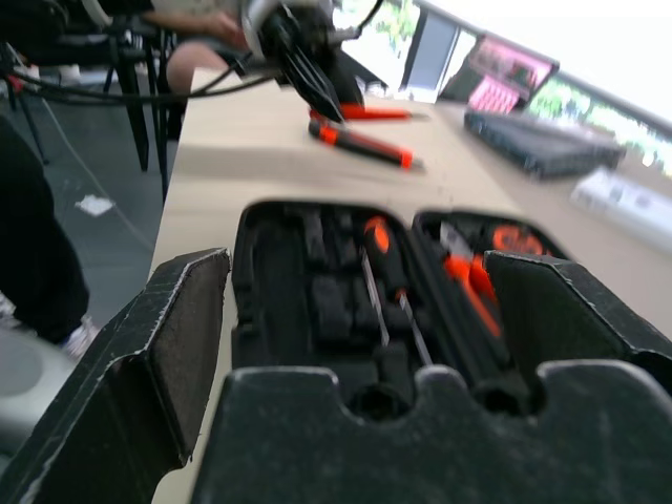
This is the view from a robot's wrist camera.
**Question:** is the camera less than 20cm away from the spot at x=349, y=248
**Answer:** no

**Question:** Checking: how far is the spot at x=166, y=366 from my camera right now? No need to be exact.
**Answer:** approximately 6cm

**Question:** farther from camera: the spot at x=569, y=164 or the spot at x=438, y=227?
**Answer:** the spot at x=569, y=164

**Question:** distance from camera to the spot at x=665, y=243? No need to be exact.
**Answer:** approximately 46cm

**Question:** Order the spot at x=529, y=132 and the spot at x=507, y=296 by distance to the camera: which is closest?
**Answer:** the spot at x=507, y=296

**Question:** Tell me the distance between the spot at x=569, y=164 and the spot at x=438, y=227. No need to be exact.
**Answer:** approximately 34cm

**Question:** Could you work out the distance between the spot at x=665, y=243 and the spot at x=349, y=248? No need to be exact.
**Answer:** approximately 38cm

